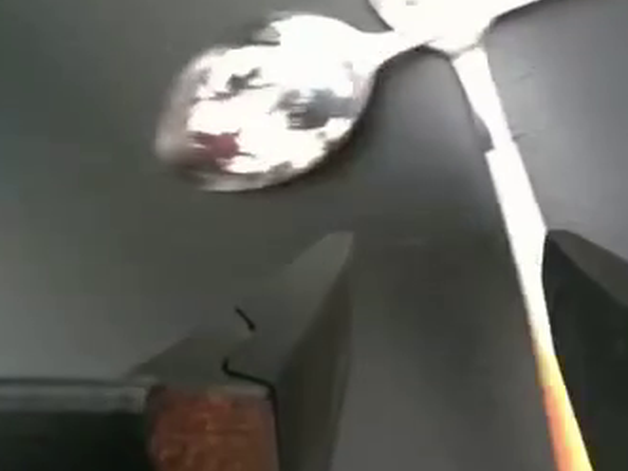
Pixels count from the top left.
* **Up or down in image to aim the jaws at the spoon located at <266, 99>:** up
* **end effector to the spoon located at <266, 99> axial:** 0.058 m
* **TCP lateral offset to the spoon located at <266, 99>:** 0.043 m left
